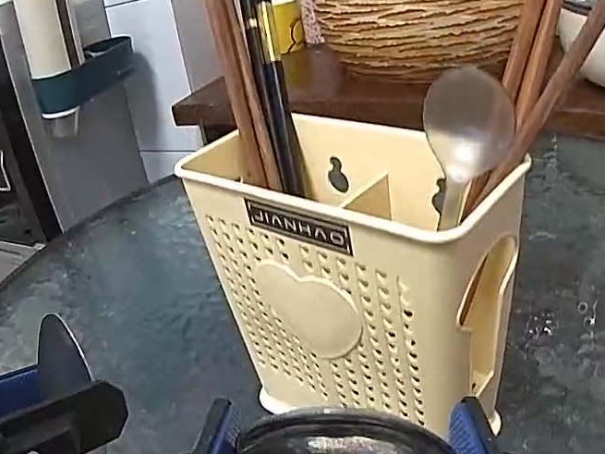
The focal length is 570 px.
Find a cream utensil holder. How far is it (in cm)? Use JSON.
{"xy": [367, 307], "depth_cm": 21.5}
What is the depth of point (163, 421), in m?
0.332
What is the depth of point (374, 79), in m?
0.836
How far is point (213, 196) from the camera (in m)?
0.239
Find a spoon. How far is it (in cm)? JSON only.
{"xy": [469, 111], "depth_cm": 20.2}
